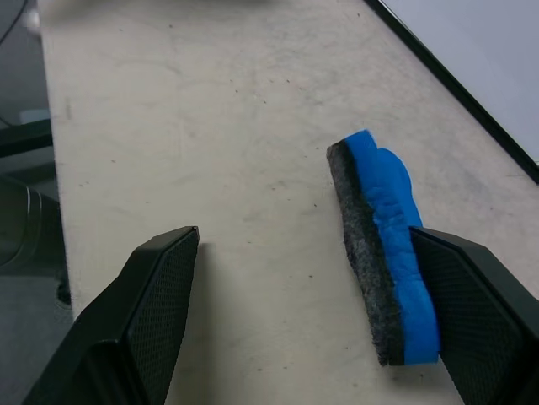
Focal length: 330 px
The physical width of the blue eraser at (392, 267) comes out to 20 mm.
The estimate for the length of the blue eraser at (392, 267) is 72 mm.
